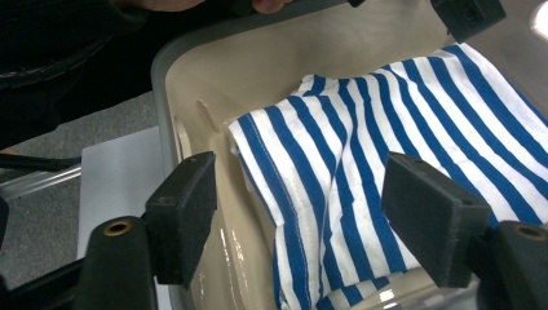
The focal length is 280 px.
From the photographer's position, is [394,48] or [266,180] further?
[394,48]

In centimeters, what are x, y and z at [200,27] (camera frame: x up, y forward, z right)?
(9.2, 20.2, -5.2)

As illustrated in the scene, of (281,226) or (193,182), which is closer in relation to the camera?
(193,182)

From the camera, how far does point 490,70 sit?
0.209 meters

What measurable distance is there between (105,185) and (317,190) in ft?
0.603

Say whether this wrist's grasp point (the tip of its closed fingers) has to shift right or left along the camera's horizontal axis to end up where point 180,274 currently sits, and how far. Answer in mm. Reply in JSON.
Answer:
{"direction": "left", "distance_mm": 32}

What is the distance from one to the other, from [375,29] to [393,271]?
185 millimetres

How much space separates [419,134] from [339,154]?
0.071 metres

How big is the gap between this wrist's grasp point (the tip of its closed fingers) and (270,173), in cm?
5.0

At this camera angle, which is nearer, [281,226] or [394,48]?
[281,226]

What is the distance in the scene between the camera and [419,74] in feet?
0.746

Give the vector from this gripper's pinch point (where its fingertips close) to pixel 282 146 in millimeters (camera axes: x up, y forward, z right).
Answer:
(11, 55, -4)

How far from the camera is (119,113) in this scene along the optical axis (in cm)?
124.7

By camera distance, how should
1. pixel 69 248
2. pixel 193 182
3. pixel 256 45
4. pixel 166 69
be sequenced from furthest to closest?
pixel 69 248 → pixel 256 45 → pixel 166 69 → pixel 193 182

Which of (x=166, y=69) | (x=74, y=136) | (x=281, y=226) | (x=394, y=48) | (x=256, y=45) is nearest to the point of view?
(x=281, y=226)

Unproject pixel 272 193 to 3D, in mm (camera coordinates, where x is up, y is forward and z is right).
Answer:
(-22, 158, -1)

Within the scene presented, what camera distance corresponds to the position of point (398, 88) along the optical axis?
0.713 ft

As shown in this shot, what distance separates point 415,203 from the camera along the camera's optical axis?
8.3 centimetres

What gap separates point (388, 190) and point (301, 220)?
0.193 feet

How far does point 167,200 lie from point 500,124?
227 mm

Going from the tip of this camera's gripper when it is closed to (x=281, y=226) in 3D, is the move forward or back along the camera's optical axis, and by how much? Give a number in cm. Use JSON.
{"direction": "forward", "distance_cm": 4.0}

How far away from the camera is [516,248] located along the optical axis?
0.186 ft

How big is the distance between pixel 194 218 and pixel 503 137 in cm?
21.3

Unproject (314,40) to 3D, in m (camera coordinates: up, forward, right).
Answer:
(0.090, 0.221, 0.033)

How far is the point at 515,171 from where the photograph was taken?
0.169 meters

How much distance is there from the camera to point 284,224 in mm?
152

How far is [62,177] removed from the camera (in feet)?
3.528
